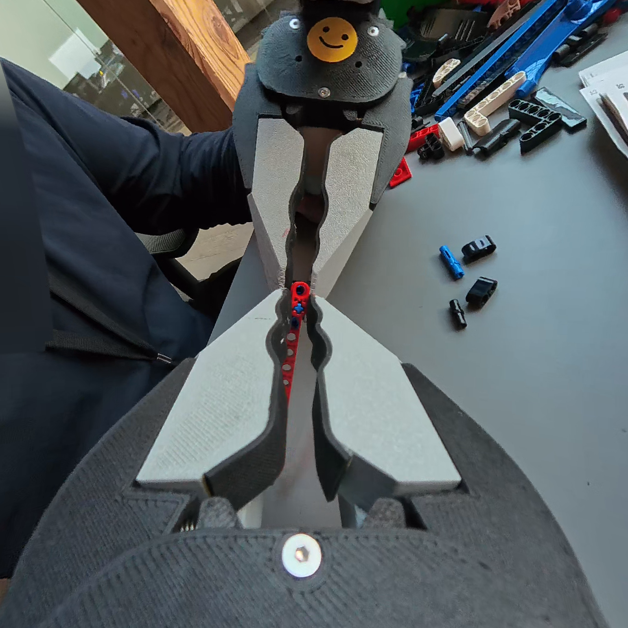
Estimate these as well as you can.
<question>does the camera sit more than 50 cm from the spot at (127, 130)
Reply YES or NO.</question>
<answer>NO</answer>
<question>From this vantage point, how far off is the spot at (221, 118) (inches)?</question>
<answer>about 33.6 in</answer>
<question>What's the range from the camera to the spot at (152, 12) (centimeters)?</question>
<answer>about 68.5 cm</answer>
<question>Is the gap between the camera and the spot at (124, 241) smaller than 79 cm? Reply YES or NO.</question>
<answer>YES</answer>
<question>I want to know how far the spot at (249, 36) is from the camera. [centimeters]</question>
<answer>about 370.2 cm</answer>
